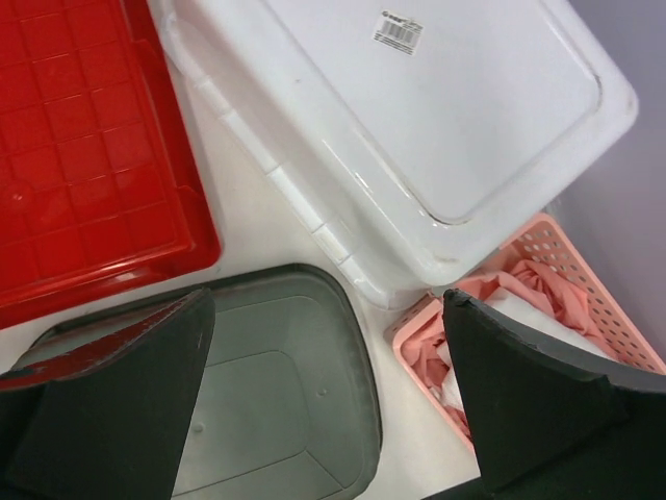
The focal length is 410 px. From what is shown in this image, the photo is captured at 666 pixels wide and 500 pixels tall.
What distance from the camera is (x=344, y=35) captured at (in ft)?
1.049

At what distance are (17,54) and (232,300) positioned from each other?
11.36 inches

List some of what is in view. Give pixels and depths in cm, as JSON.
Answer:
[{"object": "grey tub", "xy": [260, 406], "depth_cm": 37.7}]

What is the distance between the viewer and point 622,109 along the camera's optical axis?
1.140 ft

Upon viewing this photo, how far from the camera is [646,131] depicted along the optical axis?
0.385 meters

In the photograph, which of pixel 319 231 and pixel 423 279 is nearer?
pixel 423 279

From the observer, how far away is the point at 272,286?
0.390m

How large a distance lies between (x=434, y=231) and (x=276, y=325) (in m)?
0.170

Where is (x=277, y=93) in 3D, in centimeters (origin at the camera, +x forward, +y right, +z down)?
(31.6, -4.3, -12.3)

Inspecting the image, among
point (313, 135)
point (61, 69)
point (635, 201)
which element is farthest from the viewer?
point (635, 201)

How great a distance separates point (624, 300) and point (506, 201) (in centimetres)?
24.6

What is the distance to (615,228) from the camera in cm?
44.4

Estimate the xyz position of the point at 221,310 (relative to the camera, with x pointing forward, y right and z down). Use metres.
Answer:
(0.376, -0.103, 0.055)

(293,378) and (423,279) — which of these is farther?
(293,378)

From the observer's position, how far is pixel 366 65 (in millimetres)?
320

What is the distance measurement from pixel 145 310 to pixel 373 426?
9.97 inches

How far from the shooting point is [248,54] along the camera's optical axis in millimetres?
314

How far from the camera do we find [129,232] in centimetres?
35.9
